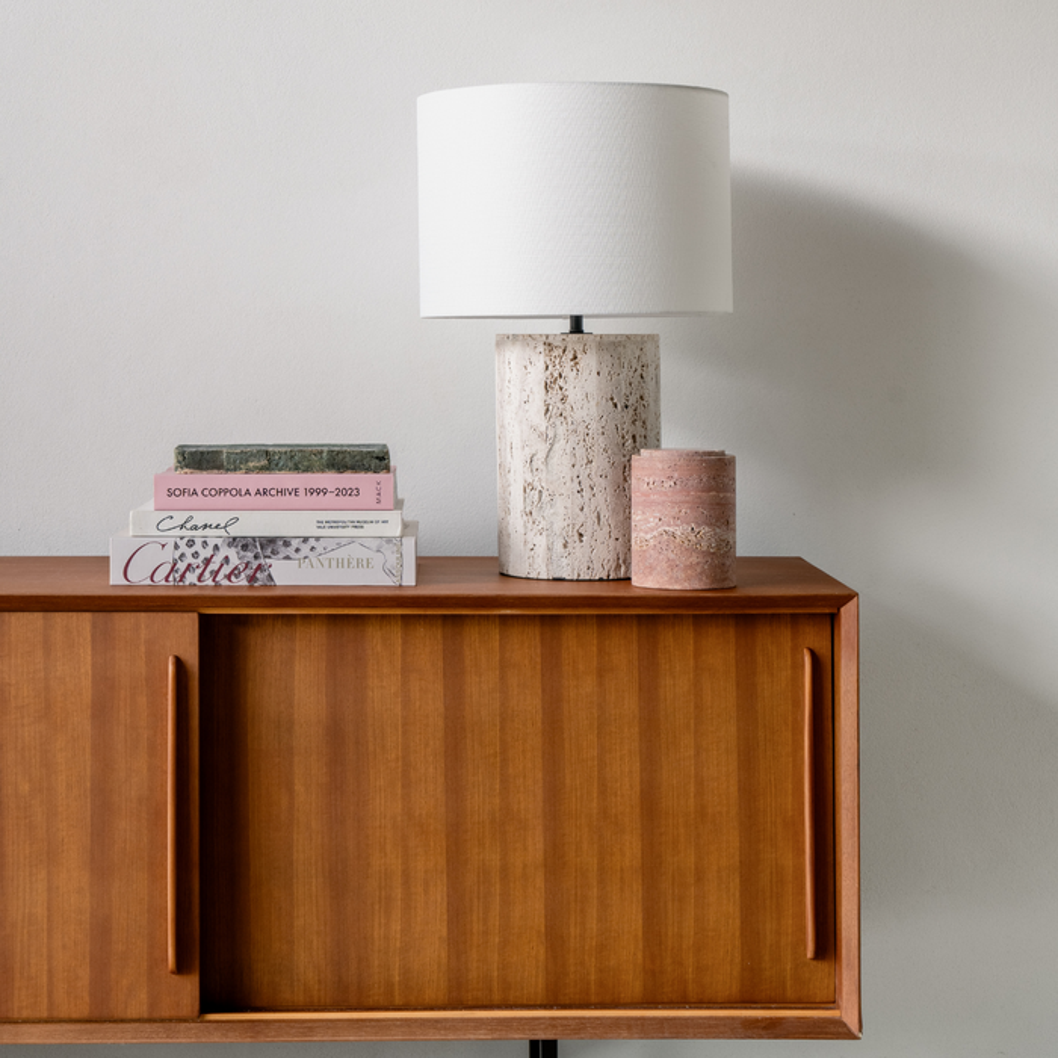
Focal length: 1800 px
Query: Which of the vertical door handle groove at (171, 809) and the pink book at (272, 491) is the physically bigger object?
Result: The vertical door handle groove.
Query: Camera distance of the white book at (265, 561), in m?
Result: 1.96 m.
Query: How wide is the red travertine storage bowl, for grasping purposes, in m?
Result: 0.11 m.
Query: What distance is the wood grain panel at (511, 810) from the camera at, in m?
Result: 1.94 m.
